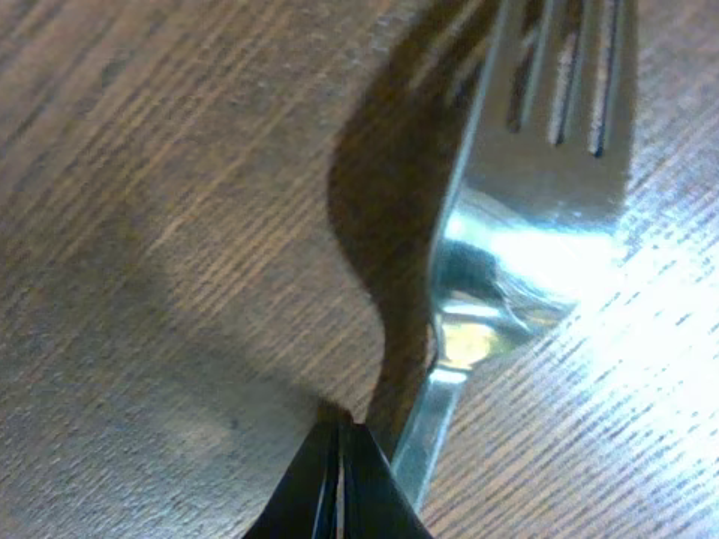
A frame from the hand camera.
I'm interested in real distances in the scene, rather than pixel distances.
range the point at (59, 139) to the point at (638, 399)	11.9 centimeters
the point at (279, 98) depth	7.7 centimeters
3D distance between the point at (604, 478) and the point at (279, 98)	10.4 centimeters
